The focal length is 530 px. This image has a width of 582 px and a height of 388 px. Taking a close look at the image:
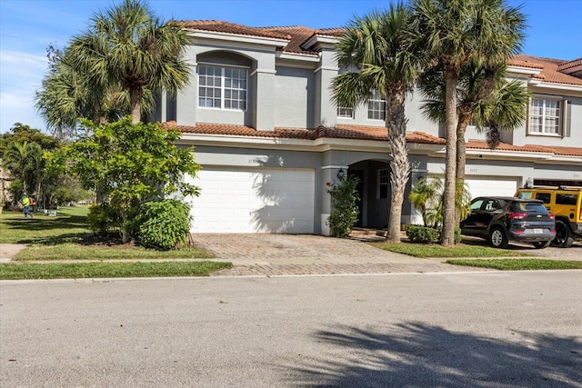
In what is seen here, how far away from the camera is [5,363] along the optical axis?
510cm

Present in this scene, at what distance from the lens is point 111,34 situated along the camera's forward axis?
1519 centimetres

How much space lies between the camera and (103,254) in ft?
41.2

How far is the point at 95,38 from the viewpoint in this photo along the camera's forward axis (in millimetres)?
15320

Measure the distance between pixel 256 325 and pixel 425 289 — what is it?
13.8ft

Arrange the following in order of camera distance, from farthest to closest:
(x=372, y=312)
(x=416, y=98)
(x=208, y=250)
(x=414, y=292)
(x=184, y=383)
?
(x=416, y=98) → (x=208, y=250) → (x=414, y=292) → (x=372, y=312) → (x=184, y=383)

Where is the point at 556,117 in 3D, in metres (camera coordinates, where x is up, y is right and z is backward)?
(3.64, 12.68, -25.39)

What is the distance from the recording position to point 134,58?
49.5ft

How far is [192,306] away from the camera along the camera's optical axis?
307 inches

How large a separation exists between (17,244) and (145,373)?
1147 centimetres

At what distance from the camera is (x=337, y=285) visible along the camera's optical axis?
395 inches

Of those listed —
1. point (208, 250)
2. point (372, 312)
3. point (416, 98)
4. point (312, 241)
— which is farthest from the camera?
point (416, 98)

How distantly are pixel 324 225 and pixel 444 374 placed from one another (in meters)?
14.6

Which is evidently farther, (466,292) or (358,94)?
(358,94)

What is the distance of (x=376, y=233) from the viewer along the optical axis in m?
20.4

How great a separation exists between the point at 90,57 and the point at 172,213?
17.2 feet

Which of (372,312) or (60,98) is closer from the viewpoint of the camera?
(372,312)

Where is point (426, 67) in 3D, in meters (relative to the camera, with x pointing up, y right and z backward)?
(3.93, 4.19, -16.55)

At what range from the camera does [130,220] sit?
567 inches

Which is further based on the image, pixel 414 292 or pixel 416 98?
pixel 416 98

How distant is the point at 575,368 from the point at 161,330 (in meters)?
4.55

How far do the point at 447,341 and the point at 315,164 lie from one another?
1425 cm

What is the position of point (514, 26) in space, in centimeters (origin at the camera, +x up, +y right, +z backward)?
(493, 658, -1570)
